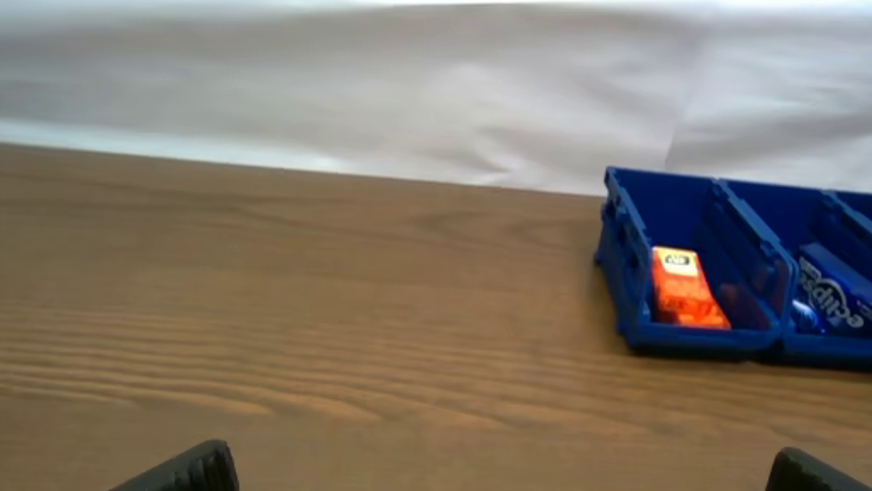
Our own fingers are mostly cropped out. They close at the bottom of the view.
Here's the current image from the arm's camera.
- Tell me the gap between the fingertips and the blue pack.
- Estimated at 401 millimetres.
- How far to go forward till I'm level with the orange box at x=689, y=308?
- About 277 millimetres along the axis.
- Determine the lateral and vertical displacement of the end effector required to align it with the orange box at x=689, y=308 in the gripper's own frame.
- Move the gripper 124 millimetres to the right and 120 millimetres down.
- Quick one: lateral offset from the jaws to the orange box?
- My estimate is 124 millimetres to the right.
